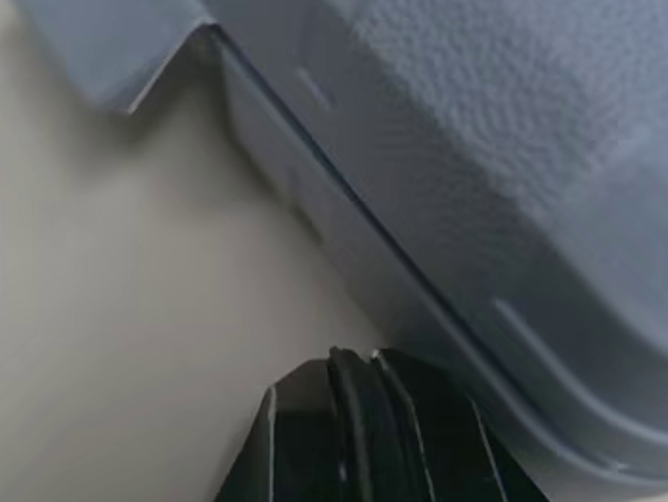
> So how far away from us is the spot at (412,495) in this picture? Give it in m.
about 0.062 m
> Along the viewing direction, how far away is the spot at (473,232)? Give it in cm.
about 6.5 cm
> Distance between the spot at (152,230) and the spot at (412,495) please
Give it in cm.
about 6.2 cm
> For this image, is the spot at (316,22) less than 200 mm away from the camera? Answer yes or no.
yes
